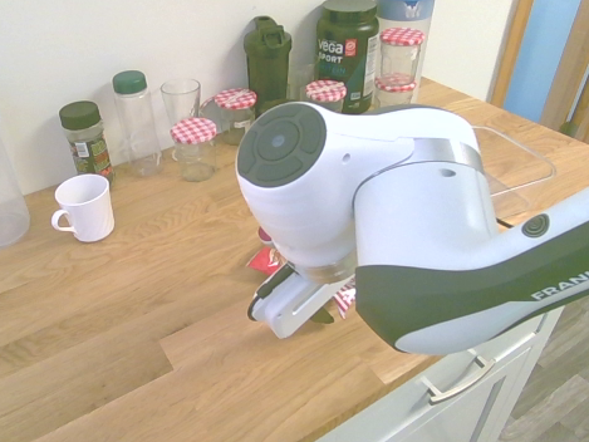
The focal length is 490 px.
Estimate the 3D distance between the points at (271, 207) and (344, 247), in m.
0.10
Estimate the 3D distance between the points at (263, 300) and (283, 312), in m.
0.03
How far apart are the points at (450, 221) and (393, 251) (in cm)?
3.9
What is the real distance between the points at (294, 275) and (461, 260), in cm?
21.0
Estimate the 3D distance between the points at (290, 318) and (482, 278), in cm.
25.4
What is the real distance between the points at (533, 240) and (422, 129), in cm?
11.2
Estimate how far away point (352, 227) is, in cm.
40.2
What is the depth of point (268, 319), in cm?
48.4
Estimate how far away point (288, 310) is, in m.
0.48
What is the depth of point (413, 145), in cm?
33.6
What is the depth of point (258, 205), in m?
0.35
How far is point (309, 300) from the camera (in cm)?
50.1
